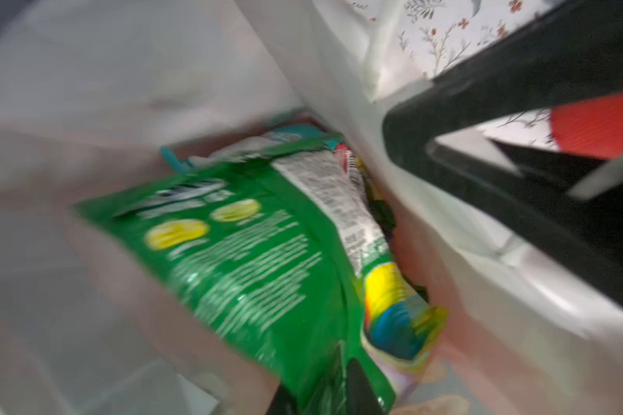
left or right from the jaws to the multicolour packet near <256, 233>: Left
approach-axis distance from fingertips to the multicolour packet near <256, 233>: 2.7 centimeters
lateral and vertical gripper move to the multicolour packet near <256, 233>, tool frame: Left by 2.4 centimeters / up by 4.1 centimeters
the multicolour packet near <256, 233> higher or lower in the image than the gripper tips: Higher
